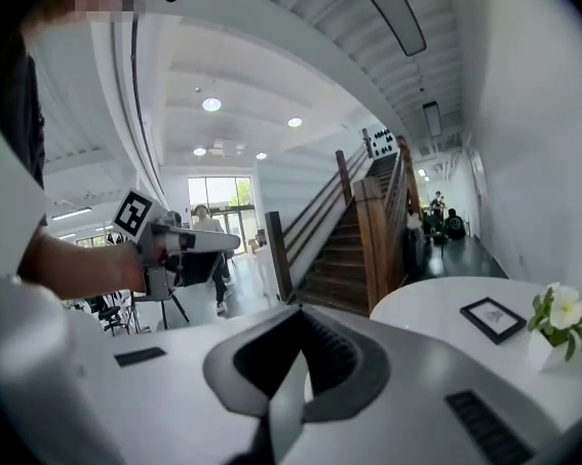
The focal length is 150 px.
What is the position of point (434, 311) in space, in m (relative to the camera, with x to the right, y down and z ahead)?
(0.406, 0.233, 0.312)

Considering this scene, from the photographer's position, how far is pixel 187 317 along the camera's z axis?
75.61 inches

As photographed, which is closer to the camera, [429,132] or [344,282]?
[344,282]

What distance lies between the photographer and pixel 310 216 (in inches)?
102.24

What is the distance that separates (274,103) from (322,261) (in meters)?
5.22

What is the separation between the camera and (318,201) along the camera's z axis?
108.39 inches

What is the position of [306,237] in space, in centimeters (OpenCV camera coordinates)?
(24.6, 8.4, 248.1)

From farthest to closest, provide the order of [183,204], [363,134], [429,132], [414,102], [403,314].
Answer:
[183,204] → [363,134] → [429,132] → [414,102] → [403,314]

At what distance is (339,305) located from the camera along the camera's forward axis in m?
1.57

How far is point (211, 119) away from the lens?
4290mm

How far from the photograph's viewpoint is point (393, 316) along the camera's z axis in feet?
1.22

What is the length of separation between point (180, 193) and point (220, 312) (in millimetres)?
5727

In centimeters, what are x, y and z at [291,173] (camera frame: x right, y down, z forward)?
(-0.9, -95.9, 245.2)

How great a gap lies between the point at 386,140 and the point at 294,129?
377.9cm

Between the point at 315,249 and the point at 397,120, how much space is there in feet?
8.38

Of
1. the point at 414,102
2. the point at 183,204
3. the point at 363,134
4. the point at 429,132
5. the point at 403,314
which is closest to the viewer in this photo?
the point at 403,314

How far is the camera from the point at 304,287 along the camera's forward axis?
222.9 cm

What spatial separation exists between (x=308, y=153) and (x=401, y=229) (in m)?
2.10

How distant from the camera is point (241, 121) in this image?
15.729 ft

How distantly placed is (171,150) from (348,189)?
658.3cm

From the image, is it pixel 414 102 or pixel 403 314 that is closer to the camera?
pixel 403 314

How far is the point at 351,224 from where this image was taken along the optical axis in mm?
2588

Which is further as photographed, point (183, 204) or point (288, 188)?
point (183, 204)
